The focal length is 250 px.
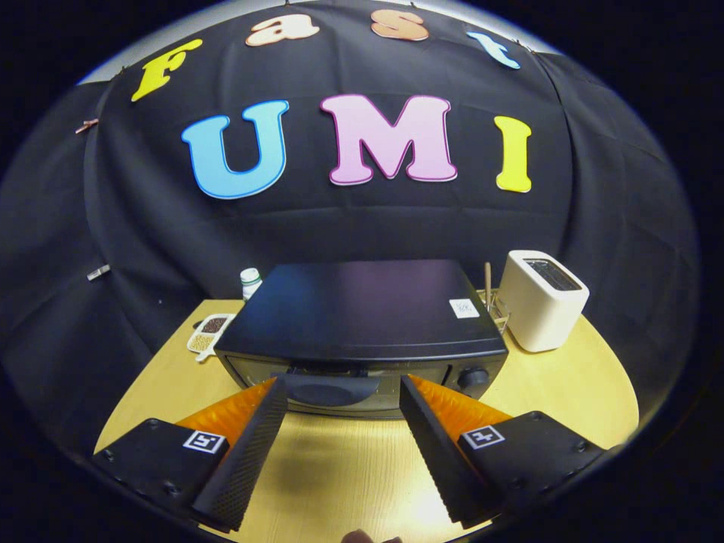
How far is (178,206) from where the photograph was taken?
659mm

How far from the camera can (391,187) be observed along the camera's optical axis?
2.326ft

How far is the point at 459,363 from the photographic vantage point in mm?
214

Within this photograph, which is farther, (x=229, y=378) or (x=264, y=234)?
(x=264, y=234)

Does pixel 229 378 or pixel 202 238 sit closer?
pixel 229 378

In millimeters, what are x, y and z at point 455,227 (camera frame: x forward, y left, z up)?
(776, -312, 170)

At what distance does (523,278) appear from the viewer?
1.397 ft

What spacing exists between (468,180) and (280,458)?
91.6 cm

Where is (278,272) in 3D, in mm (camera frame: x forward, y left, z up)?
(386, 135, -1)

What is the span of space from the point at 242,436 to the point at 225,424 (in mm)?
13

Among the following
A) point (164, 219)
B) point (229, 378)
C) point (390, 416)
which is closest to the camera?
point (390, 416)

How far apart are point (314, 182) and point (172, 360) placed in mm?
681

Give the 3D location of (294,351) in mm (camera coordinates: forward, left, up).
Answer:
(229, 67, -91)

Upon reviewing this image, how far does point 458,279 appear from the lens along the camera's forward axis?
337 mm

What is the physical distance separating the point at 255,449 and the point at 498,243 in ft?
3.088

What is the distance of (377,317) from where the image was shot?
27.2 centimetres

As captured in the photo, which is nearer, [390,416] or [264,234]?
[390,416]

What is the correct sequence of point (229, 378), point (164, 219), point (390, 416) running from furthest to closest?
1. point (164, 219)
2. point (229, 378)
3. point (390, 416)

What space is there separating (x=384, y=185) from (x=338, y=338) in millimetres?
603

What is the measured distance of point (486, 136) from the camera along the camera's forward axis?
0.621m

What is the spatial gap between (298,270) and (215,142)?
2.063 ft

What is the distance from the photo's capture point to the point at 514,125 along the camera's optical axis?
1.924 ft

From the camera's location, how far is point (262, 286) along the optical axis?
0.346m
